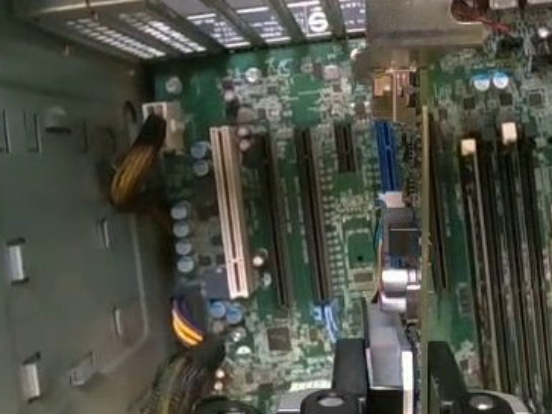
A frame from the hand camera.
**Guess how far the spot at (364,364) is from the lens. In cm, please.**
13cm

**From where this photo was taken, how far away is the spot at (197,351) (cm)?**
26cm

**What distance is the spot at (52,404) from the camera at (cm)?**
22cm

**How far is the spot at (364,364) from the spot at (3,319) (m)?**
0.12m

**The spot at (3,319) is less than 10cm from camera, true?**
nope

